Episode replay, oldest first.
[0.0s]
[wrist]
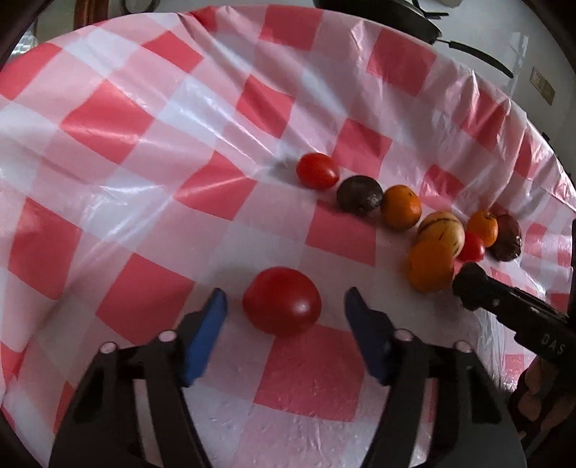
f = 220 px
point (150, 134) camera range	0.122 m.
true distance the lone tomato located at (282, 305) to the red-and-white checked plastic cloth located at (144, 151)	0.134 m.
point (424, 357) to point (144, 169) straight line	0.189 m.
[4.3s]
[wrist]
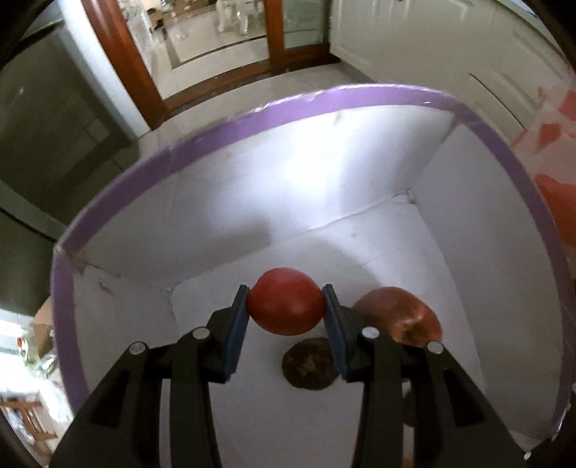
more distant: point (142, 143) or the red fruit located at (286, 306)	Point (142, 143).
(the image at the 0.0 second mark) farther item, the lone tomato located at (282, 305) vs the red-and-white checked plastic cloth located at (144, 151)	The red-and-white checked plastic cloth.
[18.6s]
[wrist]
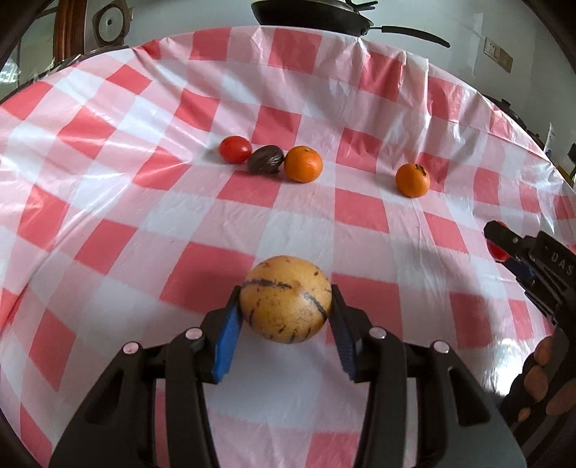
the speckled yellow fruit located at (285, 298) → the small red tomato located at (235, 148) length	0.198 m.
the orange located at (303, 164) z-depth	0.212 m.
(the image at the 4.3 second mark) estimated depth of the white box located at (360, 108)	0.094 m.
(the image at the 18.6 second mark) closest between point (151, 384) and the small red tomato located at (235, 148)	Point (151, 384).
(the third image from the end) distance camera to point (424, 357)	0.059 m.
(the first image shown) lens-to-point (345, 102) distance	0.188 m.
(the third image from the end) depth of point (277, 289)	0.102 m.
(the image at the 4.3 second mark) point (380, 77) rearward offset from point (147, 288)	0.611 m.
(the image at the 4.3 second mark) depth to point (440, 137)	0.117 m.
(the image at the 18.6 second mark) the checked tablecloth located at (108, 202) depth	0.178 m.
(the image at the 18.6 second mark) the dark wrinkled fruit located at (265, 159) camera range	0.219 m.
